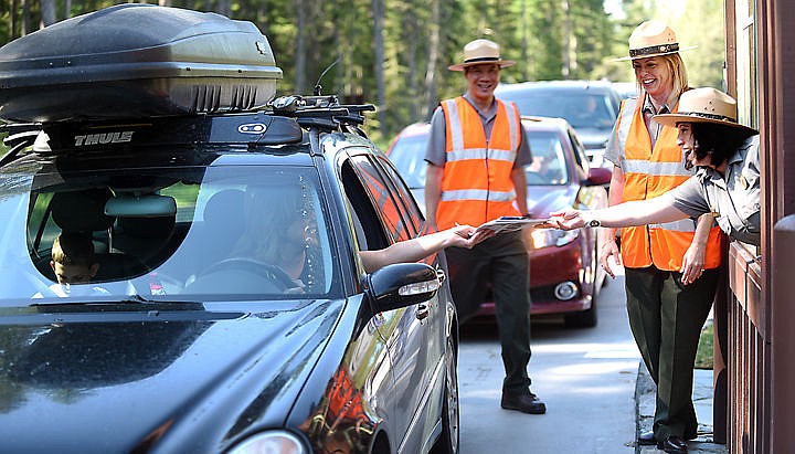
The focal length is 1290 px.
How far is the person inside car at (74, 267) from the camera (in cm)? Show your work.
Endpoints: (66, 231), (66, 296)
Physical size ~ 24.4 cm
Size in the image = 296 - 231 = 65 px
Distance from the camera = focal length * physical size / size in the image = 1290 * 24.4 / 65 = 484.2 cm
